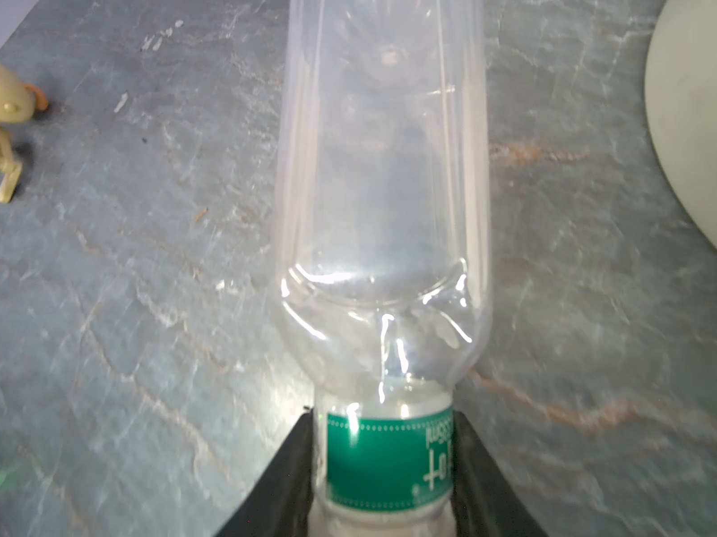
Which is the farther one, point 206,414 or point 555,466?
point 206,414

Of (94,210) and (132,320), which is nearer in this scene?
(132,320)

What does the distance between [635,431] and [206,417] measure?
0.639 feet

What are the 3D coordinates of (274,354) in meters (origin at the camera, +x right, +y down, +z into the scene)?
(-0.042, 0.041, 0.161)

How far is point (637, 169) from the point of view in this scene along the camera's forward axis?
0.12 m

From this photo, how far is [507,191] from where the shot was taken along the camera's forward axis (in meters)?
0.14

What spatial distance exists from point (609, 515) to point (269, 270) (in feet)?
0.58

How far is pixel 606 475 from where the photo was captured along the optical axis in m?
0.11

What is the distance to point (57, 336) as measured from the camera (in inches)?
8.09

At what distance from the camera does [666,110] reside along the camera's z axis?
11.5cm

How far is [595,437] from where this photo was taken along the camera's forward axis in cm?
11.6

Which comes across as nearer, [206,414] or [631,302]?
[631,302]

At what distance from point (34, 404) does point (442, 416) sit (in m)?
0.25

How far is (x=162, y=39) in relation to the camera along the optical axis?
9.00 inches

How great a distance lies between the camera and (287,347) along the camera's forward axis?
0.16 metres

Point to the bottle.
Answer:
[382,186]

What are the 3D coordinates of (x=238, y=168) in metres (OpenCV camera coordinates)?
(-0.072, -0.058, 0.188)

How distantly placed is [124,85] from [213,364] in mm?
208
